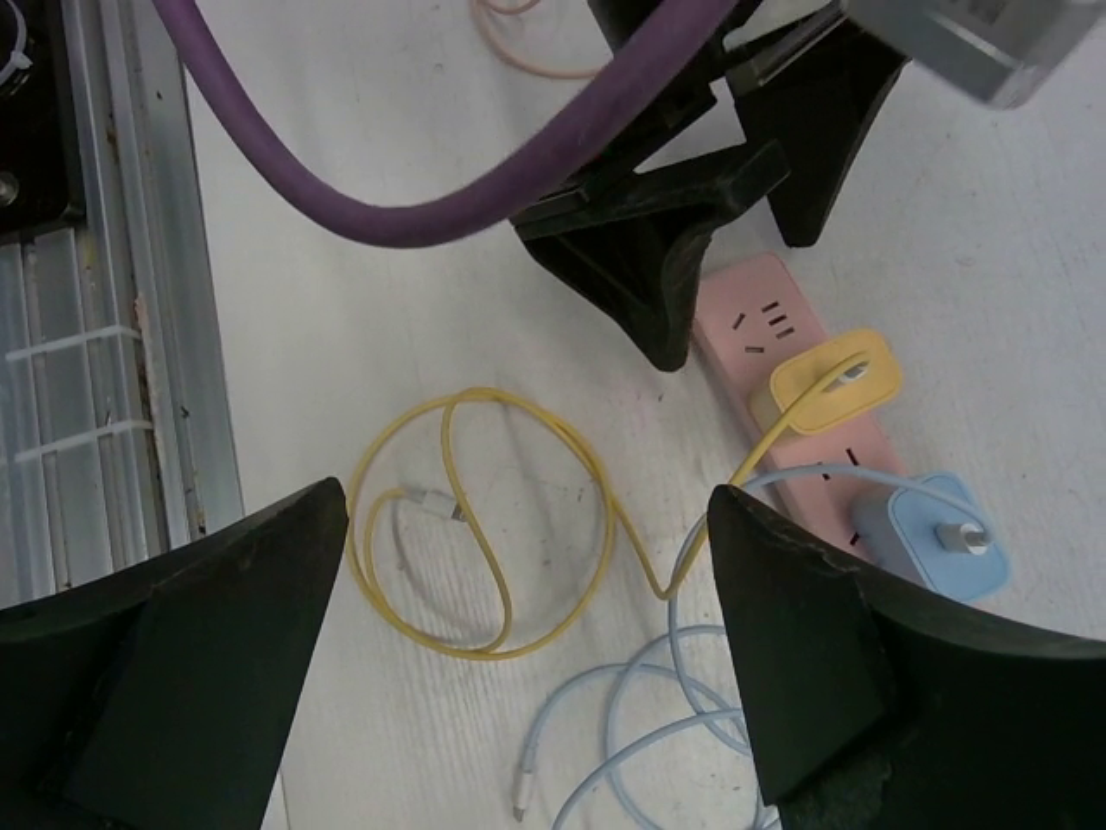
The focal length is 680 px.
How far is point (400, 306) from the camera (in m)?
0.325
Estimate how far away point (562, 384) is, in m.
0.312
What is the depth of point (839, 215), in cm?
31.3
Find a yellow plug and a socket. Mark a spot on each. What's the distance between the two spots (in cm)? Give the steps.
Yellow plug: at (873, 384), depth ≈ 23.1 cm
Socket: at (754, 319), depth ≈ 28.0 cm
Difference in the image plane ≈ 4.0 cm
Depth difference = 28.0 − 23.1 = 4.9 cm
Distance = √(difference in the image plane² + depth difference²) = √(4.0² + 4.9²) = 6.3 cm
